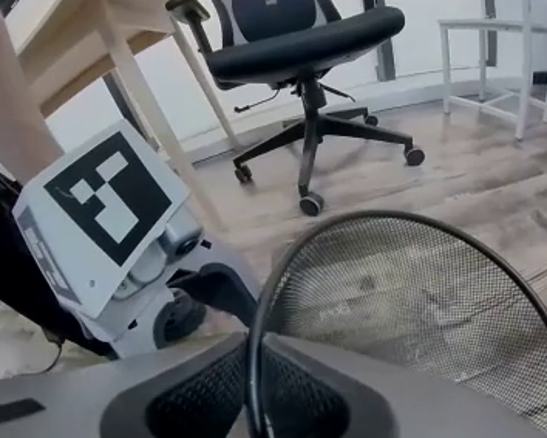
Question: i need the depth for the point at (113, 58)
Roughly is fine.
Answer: 43 centimetres

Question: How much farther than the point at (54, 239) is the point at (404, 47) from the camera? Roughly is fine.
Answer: 111 centimetres

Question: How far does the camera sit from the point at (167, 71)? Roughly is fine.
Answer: 124 centimetres

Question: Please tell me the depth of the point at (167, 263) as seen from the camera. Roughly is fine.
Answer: 14 centimetres

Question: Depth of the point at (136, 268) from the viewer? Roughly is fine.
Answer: 12 centimetres

